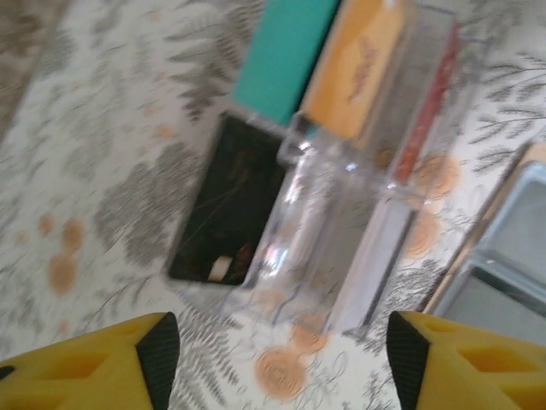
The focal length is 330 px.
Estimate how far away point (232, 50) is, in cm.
28.1
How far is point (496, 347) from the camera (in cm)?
6.9
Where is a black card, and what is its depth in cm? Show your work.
Location: (240, 188)
Opposite edges: (205, 281), (259, 129)
Apparent span = √((259 - 205)² + (281 - 129)²) = 161 px
Actual span ≈ 8.2 cm
Distance = focal length × actual span / apparent span = 330 × 8.2 / 161 = 16.8 cm
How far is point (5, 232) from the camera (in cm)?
35.9
